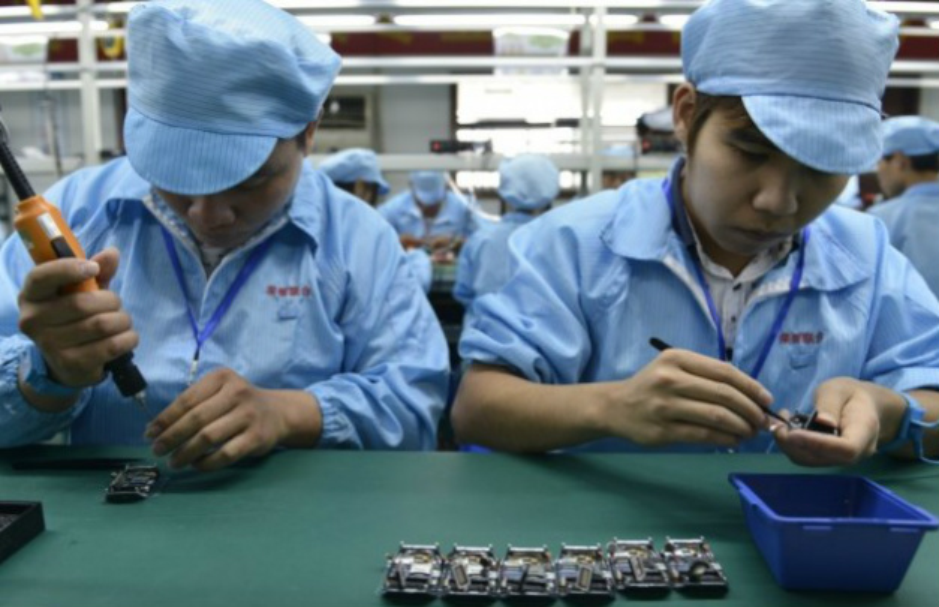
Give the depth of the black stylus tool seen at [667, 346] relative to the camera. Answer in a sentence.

The black stylus tool seen at [667, 346] sits 107.9cm from the camera.

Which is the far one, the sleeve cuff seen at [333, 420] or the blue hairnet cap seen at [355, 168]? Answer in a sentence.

Depth comparison of the sleeve cuff seen at [333, 420] and the blue hairnet cap seen at [355, 168]: the farther is the blue hairnet cap.

